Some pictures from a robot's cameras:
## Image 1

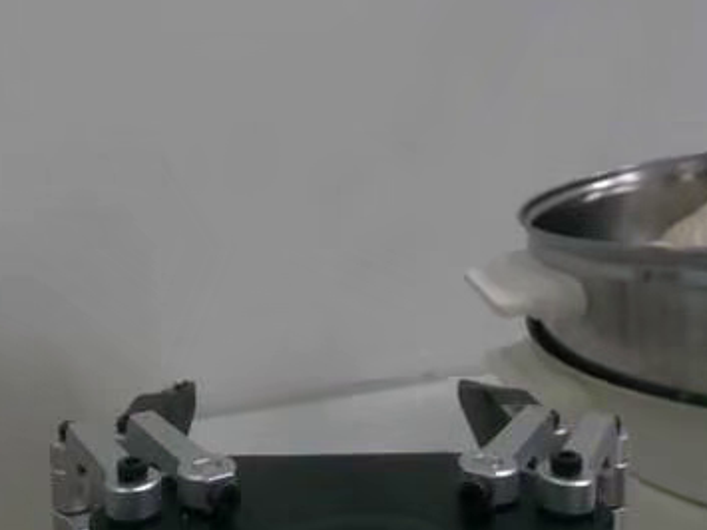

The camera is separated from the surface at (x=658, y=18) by 0.66 m.
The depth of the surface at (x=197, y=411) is 0.73 m.
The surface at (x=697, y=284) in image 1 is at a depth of 0.29 m.
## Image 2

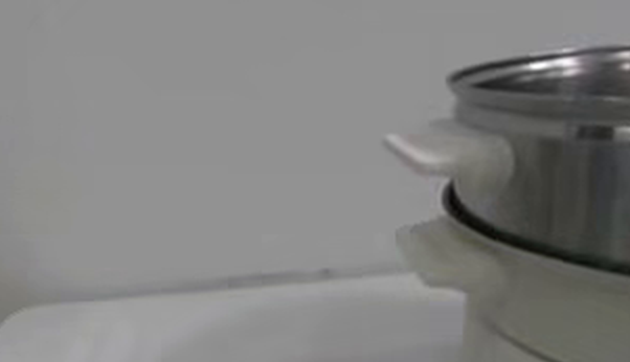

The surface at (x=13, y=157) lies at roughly 0.65 m from the camera.
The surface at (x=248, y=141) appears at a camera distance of 0.68 m.
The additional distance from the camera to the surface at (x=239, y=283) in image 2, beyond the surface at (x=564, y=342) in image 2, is 0.38 m.
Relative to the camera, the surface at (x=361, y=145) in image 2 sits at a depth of 0.69 m.
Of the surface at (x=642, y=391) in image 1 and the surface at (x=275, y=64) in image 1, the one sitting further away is the surface at (x=275, y=64) in image 1.
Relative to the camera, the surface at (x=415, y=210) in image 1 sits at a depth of 0.69 m.
